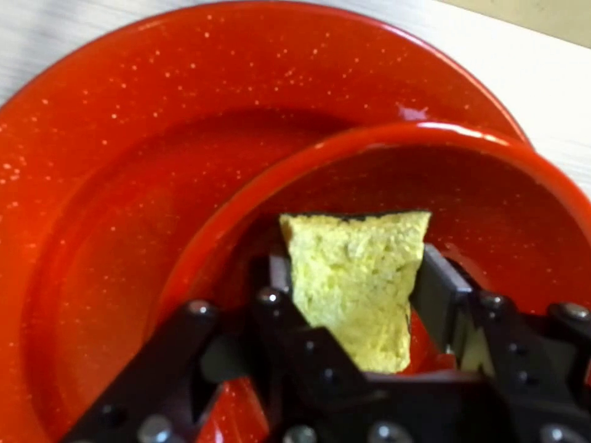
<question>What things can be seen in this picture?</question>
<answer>Two red dishes, a yellow sponge and dark gripper fingers</answer>
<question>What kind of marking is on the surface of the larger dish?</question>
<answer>It is speckled with small pale dots.</answer>
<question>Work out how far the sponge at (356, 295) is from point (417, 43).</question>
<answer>Approx. 9 centimetres</answer>
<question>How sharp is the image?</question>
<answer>Somewhat soft and blurry</answer>
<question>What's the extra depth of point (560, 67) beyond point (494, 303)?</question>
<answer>Approx. 7 centimetres</answer>
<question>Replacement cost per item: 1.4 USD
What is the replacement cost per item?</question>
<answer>1.4 USD</answer>
